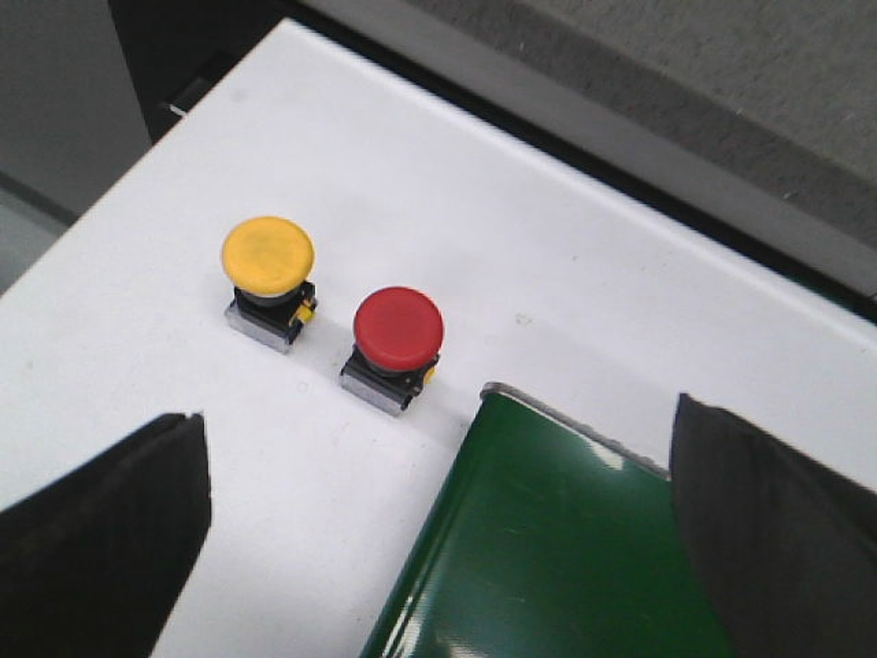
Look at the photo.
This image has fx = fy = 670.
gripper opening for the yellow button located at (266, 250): 0.04 m
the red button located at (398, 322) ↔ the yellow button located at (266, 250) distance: 0.06 m
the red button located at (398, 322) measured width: 0.04 m
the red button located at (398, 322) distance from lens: 0.28 m
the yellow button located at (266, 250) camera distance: 0.28 m
